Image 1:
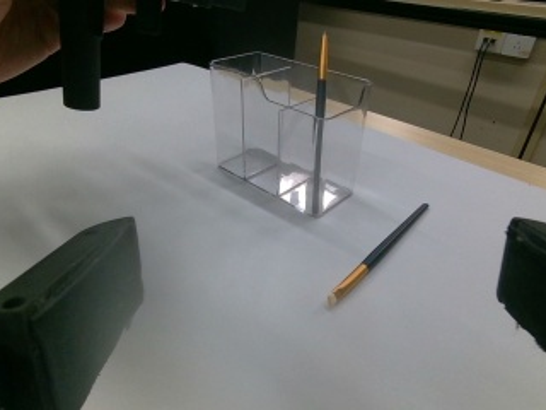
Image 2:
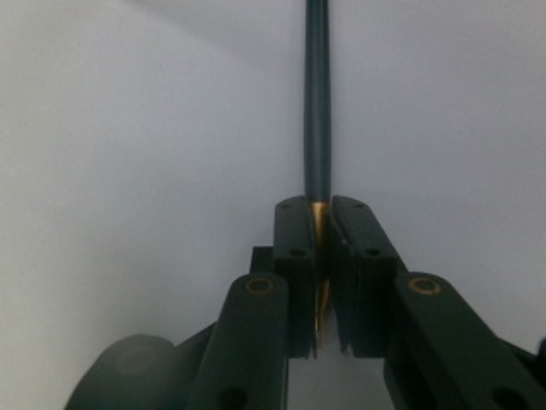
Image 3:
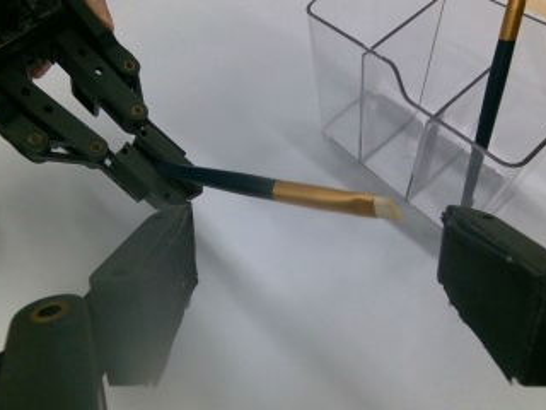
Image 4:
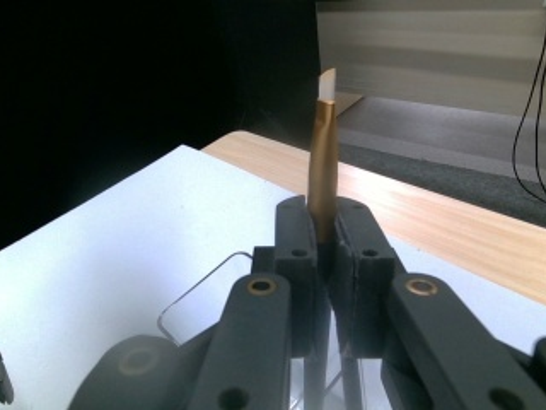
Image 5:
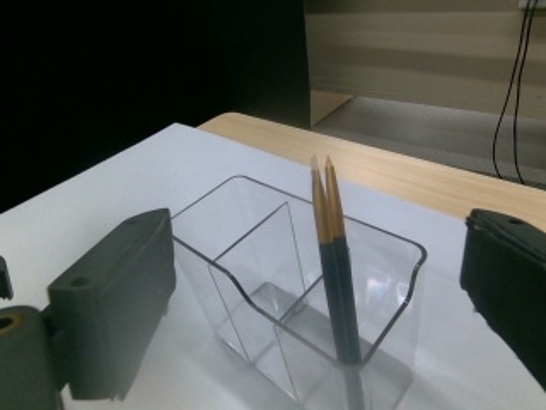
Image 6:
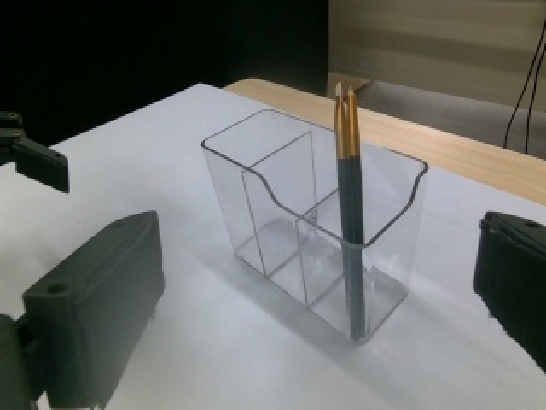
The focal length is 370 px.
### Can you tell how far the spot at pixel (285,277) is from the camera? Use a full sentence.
The picture puts the spot at pixel (285,277) at a depth of 0.245 m.

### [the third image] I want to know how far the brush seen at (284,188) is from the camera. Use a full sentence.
Along the camera's viewing axis, the brush seen at (284,188) is 0.121 m out.

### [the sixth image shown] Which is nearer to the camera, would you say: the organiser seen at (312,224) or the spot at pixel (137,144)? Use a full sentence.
Of the organiser seen at (312,224) and the spot at pixel (137,144), nearest the camera position is the organiser seen at (312,224).

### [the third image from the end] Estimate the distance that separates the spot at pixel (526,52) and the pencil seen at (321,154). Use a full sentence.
The actual distance between the spot at pixel (526,52) and the pencil seen at (321,154) is close to 1.329 m.

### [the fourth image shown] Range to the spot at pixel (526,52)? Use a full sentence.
From where the picture was taken, the spot at pixel (526,52) is about 1.089 m away.

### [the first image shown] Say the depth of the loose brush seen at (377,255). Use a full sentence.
From where the picture was taken, the loose brush seen at (377,255) is about 0.259 m away.

